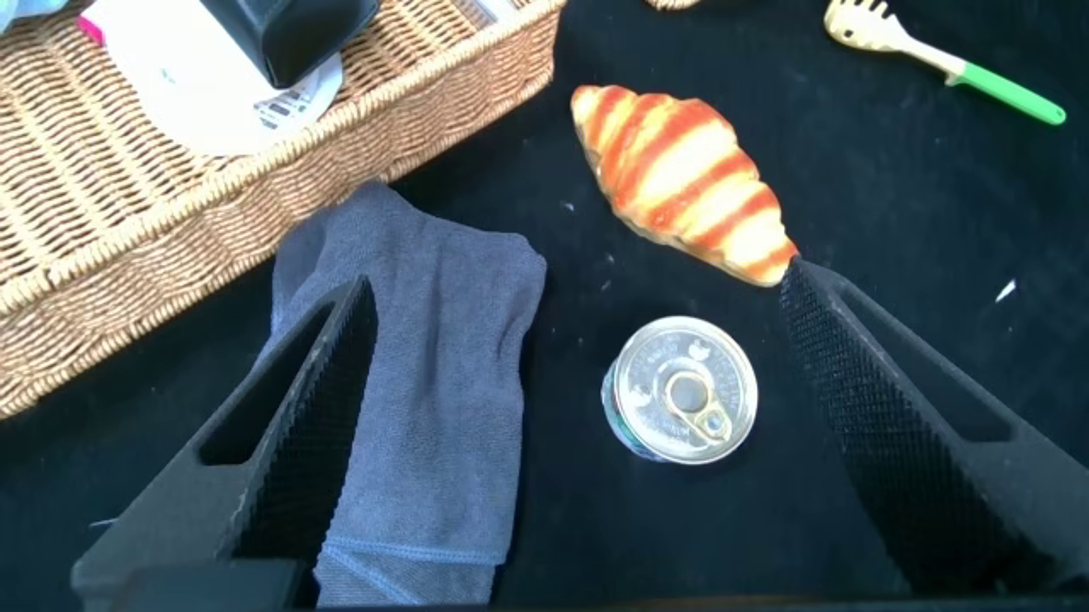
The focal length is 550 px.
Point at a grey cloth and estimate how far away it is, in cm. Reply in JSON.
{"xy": [417, 538], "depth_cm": 23.4}
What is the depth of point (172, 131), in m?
0.282
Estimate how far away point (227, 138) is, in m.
0.283
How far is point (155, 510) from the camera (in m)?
0.069
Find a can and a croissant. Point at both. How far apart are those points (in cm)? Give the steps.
Can: at (678, 388), depth ≈ 24.7 cm
Croissant: at (689, 196), depth ≈ 28.1 cm
Gap across the image ≈ 9.4 cm
Depth gap = 28.1 - 24.7 = 3.4 cm
Total distance = sqrt(gap across the image^2 + depth gap^2) = sqrt(9.4^2 + 3.4^2) = 10.0 cm
